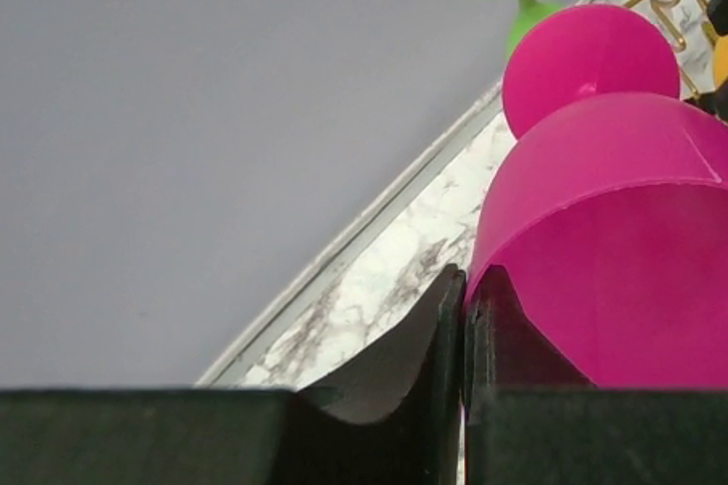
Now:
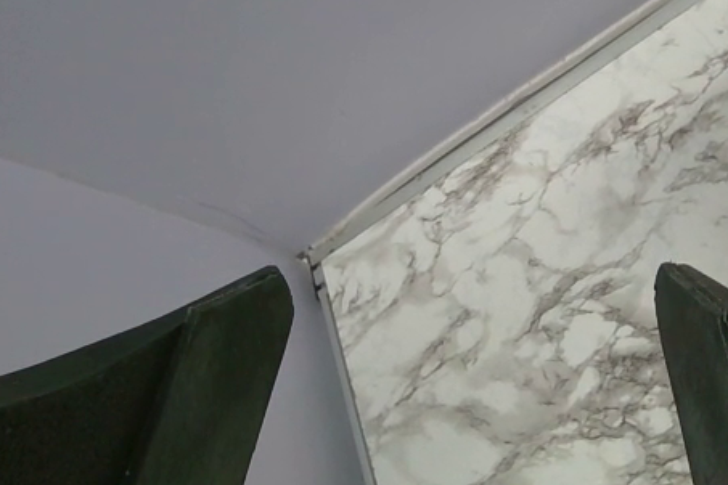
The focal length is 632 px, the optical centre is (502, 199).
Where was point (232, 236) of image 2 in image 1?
hidden
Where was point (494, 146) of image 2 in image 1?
[309, 311]
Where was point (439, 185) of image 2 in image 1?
[261, 362]
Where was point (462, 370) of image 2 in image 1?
out of view
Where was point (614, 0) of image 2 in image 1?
[394, 155]
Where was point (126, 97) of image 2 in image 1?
out of view
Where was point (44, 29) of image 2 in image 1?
out of view
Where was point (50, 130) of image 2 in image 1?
out of view
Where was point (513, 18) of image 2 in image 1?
[301, 190]
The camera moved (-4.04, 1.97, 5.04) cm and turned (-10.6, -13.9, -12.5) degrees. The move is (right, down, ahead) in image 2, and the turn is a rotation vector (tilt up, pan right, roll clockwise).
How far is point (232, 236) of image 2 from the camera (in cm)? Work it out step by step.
In image 1: hidden, so can't triangulate
Depth by eye: about 74.4 cm
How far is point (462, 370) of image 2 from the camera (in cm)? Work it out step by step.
In image 1: out of view, so can't triangulate
Depth by eye: about 63.8 cm
